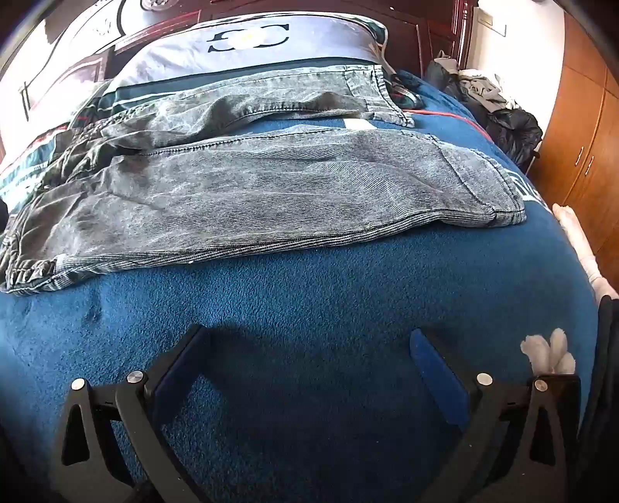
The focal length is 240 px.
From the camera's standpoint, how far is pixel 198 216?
150mm

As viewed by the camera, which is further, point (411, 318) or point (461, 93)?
point (461, 93)

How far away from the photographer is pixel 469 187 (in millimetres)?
168

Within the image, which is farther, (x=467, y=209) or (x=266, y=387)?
(x=467, y=209)

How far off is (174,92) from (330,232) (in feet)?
1.474

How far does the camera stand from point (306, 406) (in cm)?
8.3

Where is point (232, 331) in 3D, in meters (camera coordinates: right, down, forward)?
(-0.035, 0.034, 0.104)

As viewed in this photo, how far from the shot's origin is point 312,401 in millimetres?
85

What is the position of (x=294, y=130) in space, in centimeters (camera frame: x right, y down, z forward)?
(-1.4, -13.7, 23.0)

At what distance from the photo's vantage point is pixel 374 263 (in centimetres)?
12.7

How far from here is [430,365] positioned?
3.17 inches

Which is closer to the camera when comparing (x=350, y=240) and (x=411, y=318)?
(x=411, y=318)

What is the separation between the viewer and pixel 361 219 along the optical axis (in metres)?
0.143

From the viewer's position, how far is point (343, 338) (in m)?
0.102

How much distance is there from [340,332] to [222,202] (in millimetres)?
119

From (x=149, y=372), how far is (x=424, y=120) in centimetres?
42.3

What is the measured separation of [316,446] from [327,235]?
10.6 centimetres

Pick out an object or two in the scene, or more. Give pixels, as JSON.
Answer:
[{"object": "wooden wardrobe", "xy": [580, 136]}]
